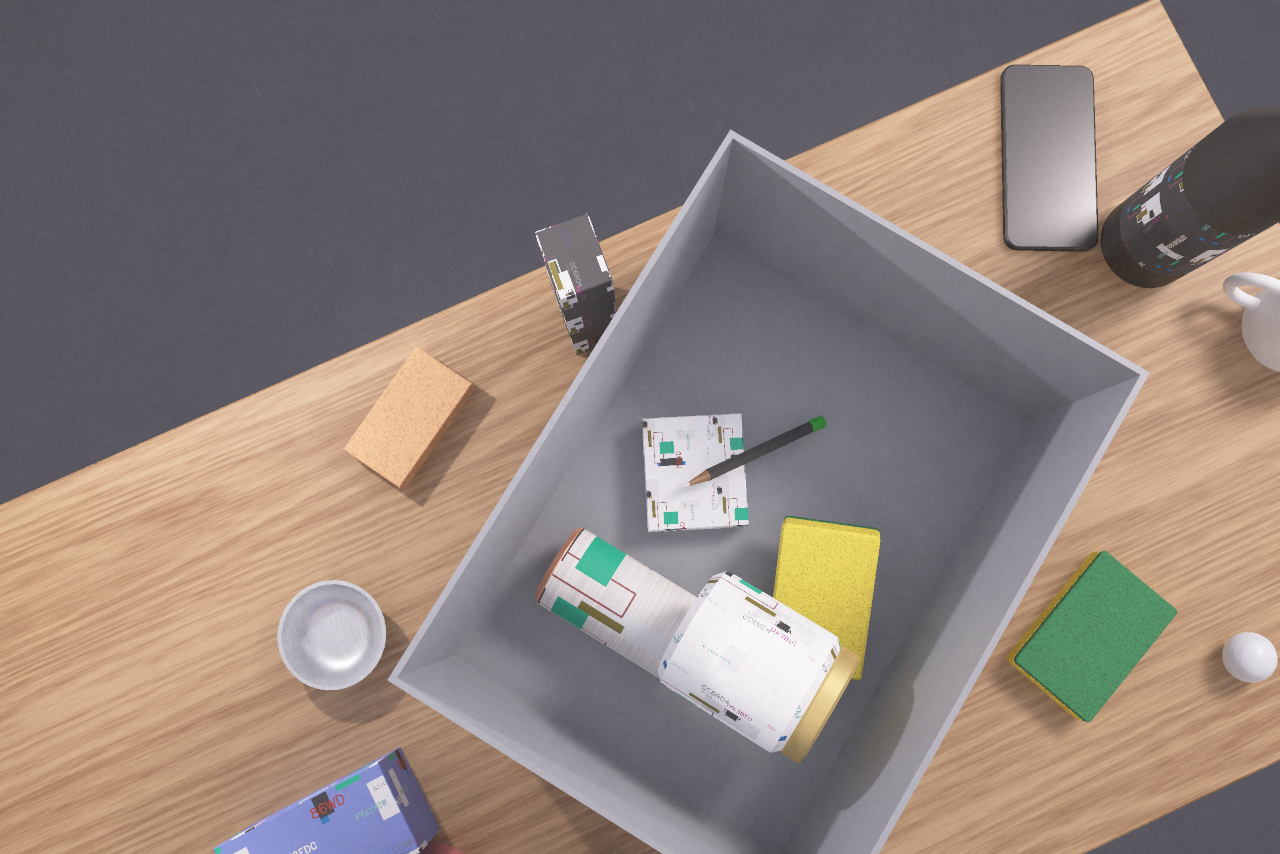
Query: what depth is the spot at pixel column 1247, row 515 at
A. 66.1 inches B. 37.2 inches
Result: B
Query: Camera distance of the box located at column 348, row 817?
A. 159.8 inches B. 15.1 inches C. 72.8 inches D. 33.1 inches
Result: D
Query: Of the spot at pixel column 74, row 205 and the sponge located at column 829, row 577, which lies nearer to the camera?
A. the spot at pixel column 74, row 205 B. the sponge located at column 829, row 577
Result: B
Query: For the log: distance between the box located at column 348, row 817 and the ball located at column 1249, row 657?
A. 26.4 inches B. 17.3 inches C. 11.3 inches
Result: A
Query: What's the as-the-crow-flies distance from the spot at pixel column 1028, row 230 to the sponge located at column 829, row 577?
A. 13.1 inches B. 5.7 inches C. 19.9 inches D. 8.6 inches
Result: A
